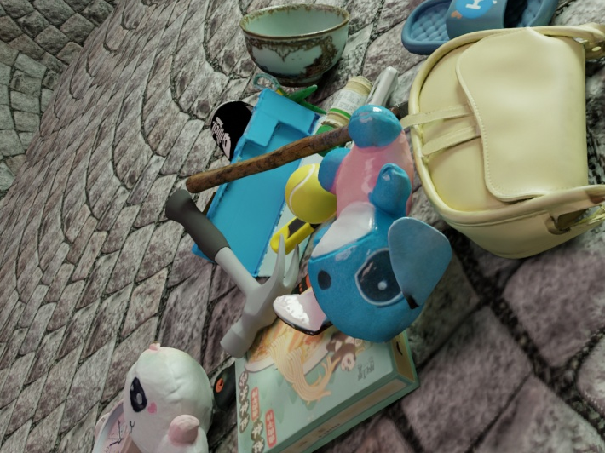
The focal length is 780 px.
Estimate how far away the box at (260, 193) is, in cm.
99.8
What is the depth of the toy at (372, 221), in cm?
68.0
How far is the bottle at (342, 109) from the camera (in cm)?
97.6
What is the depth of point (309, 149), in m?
0.891
